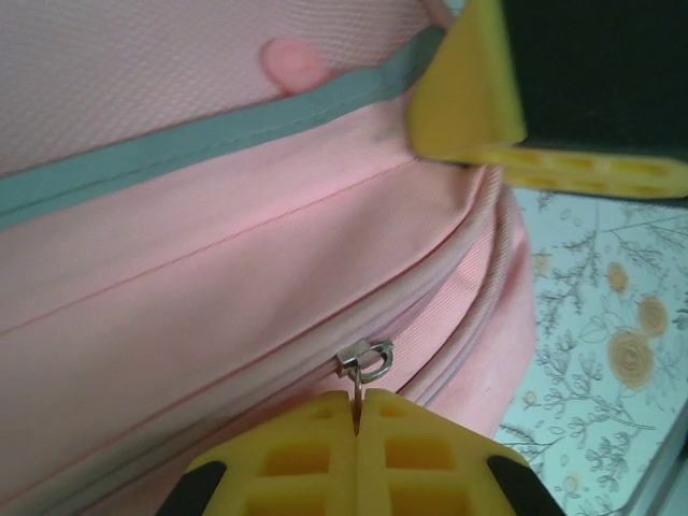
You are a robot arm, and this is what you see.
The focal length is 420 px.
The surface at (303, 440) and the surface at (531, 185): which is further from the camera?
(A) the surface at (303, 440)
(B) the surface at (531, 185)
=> B
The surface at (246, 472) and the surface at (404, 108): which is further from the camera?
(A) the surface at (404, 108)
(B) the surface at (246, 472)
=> A
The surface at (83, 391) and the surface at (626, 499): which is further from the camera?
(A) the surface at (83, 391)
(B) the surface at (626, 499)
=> B
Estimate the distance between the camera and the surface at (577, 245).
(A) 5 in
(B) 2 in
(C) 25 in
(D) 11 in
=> D
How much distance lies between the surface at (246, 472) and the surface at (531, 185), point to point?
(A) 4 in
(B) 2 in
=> A
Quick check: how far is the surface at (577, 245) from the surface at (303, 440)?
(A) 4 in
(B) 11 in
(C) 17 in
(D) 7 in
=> B
